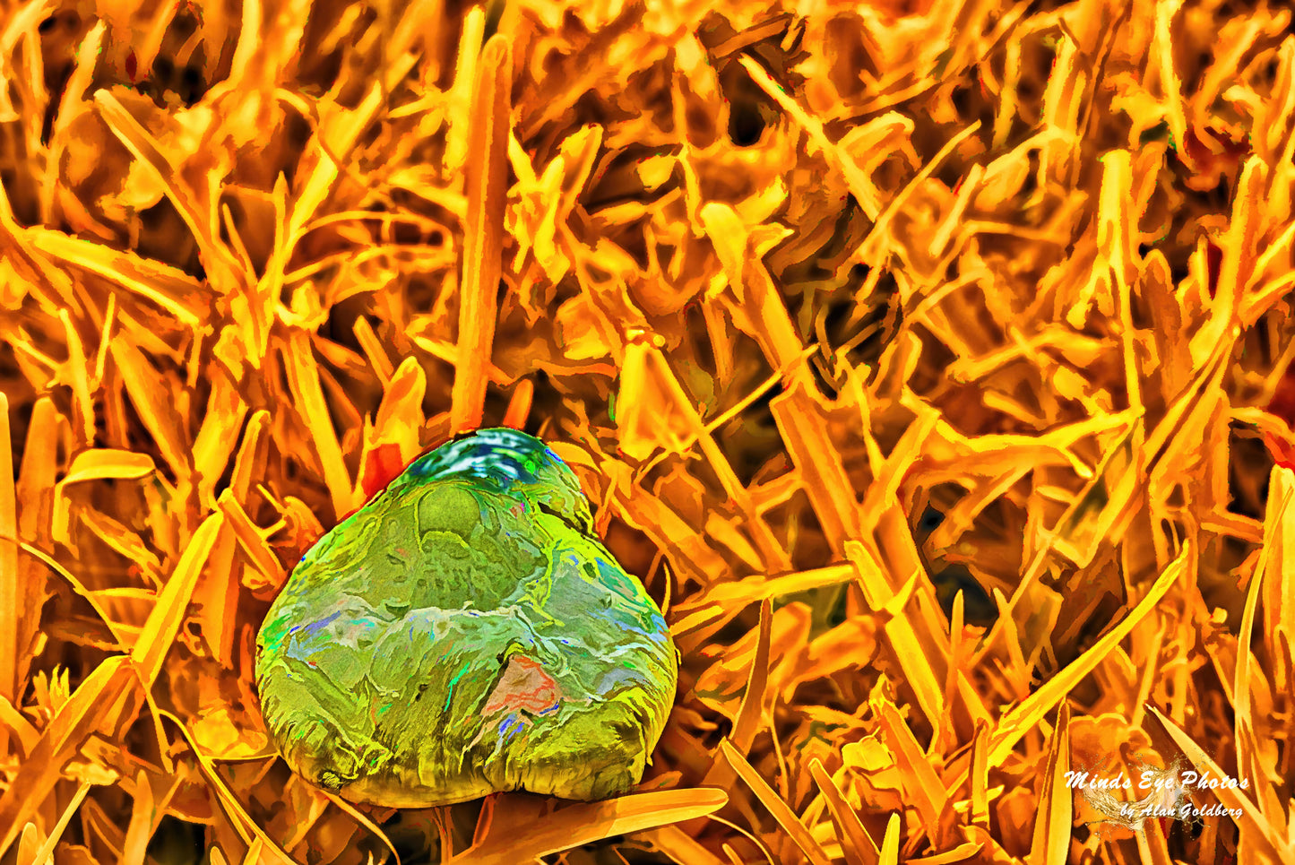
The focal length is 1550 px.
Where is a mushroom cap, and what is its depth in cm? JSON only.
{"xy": [466, 638], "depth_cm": 15.8}
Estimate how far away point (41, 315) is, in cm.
18.5
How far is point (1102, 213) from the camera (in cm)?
18.7
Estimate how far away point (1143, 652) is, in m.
0.184
